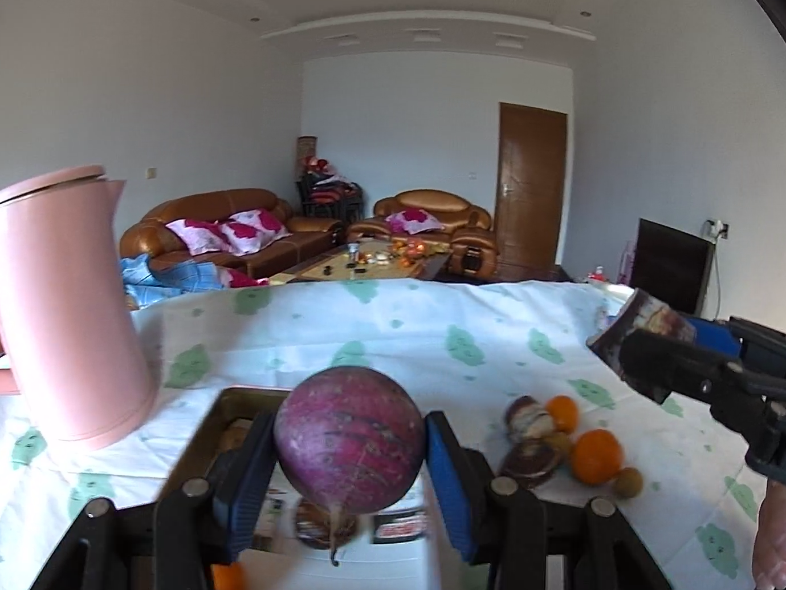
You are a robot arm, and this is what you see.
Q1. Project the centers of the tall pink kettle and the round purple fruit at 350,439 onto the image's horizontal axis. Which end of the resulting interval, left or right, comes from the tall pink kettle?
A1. left

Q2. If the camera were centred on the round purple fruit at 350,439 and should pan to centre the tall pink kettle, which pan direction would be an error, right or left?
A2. right

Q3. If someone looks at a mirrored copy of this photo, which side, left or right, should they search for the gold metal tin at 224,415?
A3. right

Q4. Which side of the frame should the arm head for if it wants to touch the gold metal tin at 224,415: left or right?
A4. left

